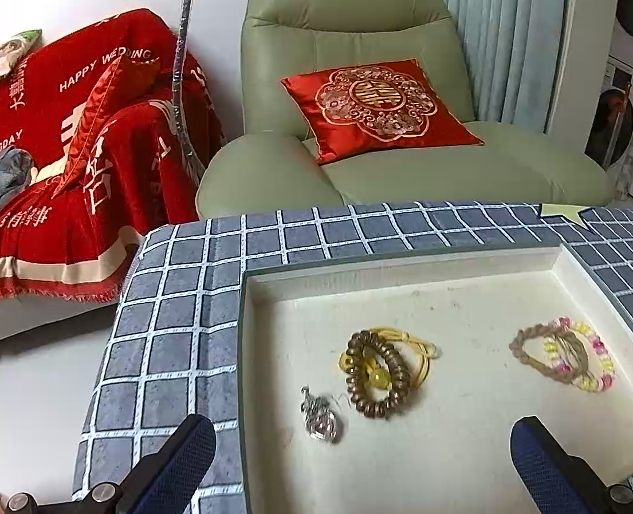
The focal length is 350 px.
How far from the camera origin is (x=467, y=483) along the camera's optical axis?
15.1cm

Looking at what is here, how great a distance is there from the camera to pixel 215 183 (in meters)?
0.621

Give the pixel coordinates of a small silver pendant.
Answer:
[322, 422]

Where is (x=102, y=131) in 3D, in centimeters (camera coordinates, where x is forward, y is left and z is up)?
(64.4, 47.5, 29.4)

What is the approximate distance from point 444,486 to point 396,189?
0.554 m

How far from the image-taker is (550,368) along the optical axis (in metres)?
0.201

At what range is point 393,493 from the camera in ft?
0.502

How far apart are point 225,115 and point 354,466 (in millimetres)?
1518

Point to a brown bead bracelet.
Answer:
(380, 374)

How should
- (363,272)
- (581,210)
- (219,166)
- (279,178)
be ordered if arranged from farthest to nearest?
(219,166) > (279,178) > (581,210) > (363,272)

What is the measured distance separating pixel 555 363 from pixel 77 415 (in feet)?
3.612

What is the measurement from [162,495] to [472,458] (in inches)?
6.67

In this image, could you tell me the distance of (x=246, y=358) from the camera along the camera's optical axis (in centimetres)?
21.1

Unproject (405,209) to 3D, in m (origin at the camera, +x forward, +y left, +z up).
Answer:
(0.386, -0.098, 0.055)

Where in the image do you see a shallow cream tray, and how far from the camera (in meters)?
(415, 497), 0.150 meters

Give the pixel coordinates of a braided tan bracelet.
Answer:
(541,351)

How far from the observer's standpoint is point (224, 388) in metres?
0.219

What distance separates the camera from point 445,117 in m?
0.837

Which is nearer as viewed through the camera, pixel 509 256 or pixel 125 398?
pixel 125 398

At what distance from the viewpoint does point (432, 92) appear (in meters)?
0.908

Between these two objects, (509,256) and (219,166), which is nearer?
(509,256)
